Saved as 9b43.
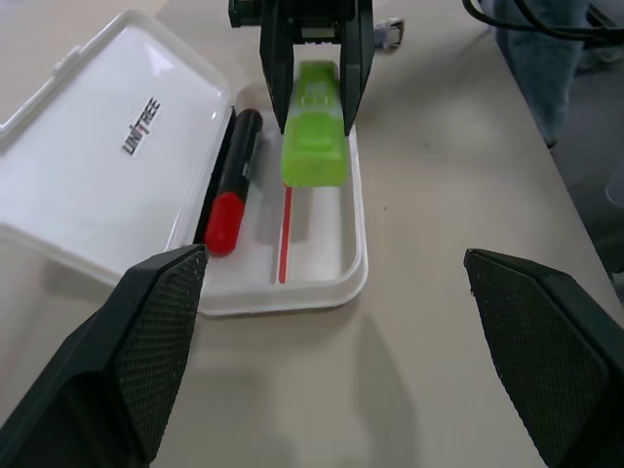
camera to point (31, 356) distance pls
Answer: 18.3 cm
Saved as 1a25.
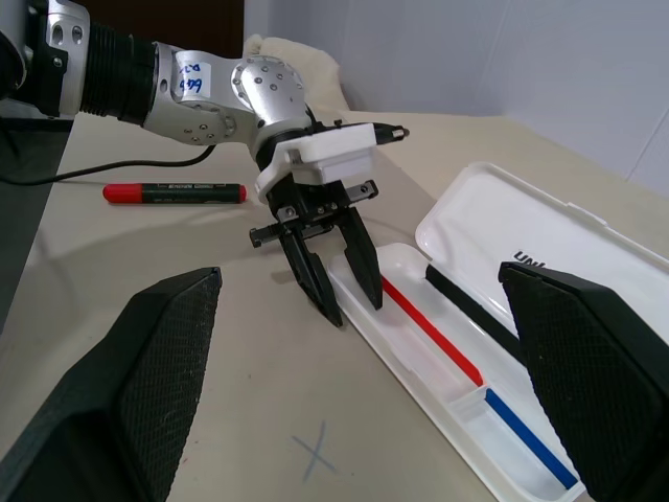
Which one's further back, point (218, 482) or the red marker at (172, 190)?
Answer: the red marker at (172, 190)
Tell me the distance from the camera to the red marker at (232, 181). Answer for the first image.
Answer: 21.4 cm
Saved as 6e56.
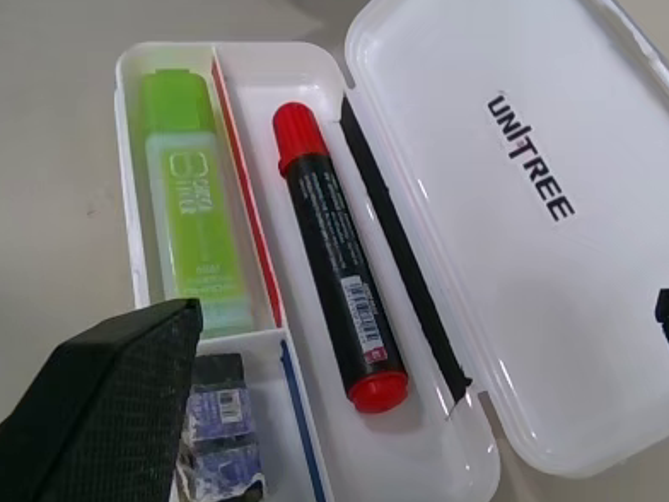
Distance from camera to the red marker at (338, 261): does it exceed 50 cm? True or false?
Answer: false
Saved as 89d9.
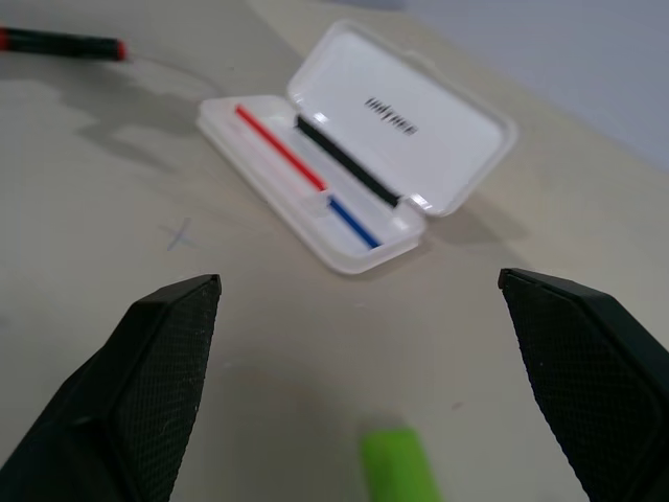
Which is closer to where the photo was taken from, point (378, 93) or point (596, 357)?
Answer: point (596, 357)
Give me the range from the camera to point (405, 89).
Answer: 33.9 cm
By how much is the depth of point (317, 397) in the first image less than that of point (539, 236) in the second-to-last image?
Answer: 7.2 cm
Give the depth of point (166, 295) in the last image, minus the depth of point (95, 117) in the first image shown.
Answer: -10.8 cm
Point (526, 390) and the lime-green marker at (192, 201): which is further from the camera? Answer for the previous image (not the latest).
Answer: the lime-green marker at (192, 201)
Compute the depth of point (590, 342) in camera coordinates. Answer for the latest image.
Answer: 6.8 cm
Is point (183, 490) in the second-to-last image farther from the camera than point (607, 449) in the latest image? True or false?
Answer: true
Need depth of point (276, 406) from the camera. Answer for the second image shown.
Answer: 22.5 cm
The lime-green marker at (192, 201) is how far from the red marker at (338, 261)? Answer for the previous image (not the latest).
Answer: 5.4 cm
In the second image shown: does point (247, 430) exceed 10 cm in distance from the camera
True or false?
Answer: true
